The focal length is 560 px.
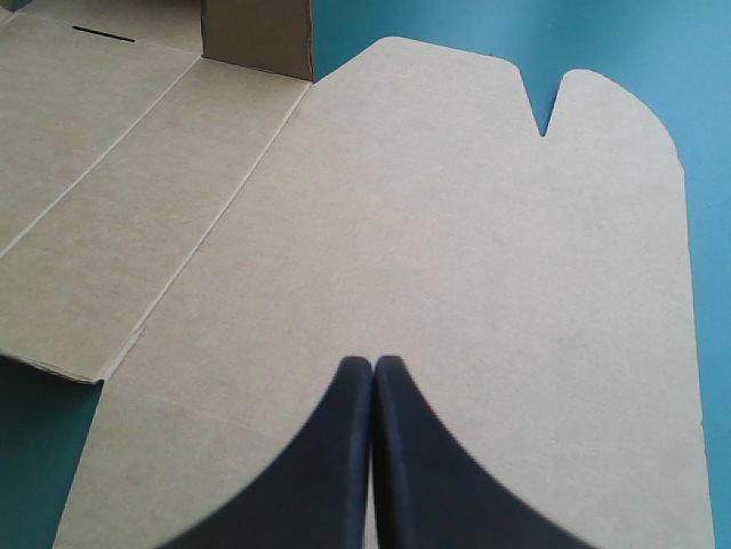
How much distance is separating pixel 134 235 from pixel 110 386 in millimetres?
98

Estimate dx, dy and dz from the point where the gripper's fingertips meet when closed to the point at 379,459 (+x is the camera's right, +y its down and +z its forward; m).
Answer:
(0.001, 0.004, -0.026)

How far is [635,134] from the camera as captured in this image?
0.44 meters

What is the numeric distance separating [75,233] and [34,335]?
69 millimetres

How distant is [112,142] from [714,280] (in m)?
0.40

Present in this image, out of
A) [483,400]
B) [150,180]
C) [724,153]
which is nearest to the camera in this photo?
[483,400]

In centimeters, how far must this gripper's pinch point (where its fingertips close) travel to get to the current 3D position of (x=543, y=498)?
17.2

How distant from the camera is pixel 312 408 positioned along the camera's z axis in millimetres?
273

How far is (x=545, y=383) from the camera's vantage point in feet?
0.96

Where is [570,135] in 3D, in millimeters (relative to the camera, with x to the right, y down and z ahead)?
(157, -86, 432)

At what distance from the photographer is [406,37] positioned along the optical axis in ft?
1.68

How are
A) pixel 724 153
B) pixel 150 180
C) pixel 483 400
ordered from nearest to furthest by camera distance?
pixel 483 400 < pixel 150 180 < pixel 724 153

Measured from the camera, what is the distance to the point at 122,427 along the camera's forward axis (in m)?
0.26

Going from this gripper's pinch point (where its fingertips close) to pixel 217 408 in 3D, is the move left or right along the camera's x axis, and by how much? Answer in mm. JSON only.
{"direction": "left", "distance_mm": 71}

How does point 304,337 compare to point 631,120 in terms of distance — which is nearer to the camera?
point 304,337

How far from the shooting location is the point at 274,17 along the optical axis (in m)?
0.42

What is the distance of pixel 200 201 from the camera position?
35.7cm

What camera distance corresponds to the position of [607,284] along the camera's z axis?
1.110ft

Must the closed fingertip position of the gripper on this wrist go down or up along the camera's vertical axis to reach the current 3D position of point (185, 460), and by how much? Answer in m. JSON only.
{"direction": "down", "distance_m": 0.062}

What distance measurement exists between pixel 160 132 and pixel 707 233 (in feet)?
1.23

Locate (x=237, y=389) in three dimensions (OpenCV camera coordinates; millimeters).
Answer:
(-62, 69, 276)

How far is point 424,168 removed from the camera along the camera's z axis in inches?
15.58

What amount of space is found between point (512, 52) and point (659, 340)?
0.30 metres

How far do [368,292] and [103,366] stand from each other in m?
0.14

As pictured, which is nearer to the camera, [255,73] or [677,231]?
[677,231]

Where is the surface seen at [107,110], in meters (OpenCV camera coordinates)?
(-0.185, -0.099, 0.410)

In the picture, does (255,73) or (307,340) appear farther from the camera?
(255,73)
